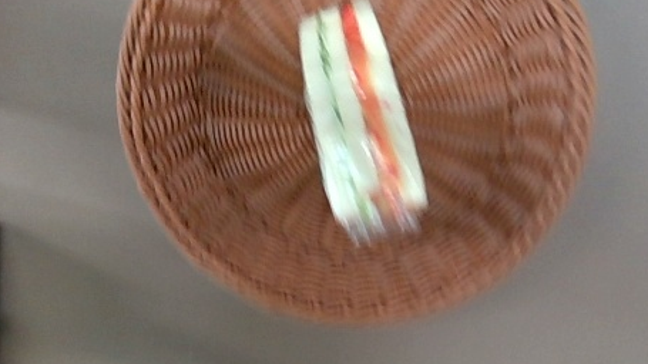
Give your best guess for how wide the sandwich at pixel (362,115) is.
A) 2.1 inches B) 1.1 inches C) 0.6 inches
A) 2.1 inches
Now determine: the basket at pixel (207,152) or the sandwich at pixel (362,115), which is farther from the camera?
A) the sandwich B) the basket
B) the basket
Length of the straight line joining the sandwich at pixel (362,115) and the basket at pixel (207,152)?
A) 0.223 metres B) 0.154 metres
B) 0.154 metres
